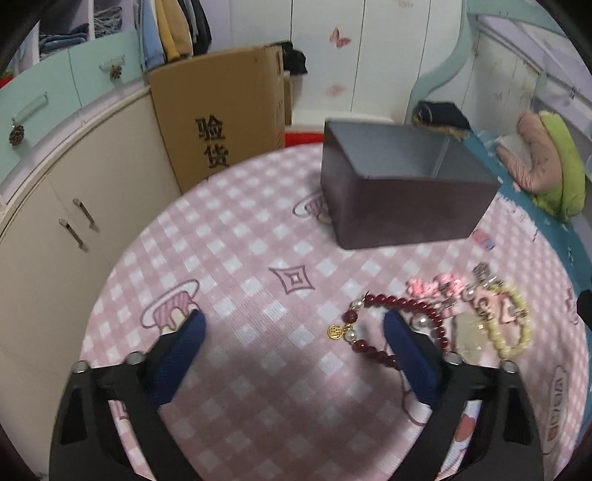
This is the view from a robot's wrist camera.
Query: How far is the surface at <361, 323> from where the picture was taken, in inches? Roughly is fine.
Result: Approximately 5 in.
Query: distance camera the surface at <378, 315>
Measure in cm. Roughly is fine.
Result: Approximately 14 cm.
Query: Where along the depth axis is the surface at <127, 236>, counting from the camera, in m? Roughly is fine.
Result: Approximately 0.62 m.
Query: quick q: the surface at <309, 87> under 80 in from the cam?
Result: Yes.
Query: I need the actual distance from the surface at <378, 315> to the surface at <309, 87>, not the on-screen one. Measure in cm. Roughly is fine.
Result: Approximately 145 cm.
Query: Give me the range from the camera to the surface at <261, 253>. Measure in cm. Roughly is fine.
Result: Approximately 17 cm.
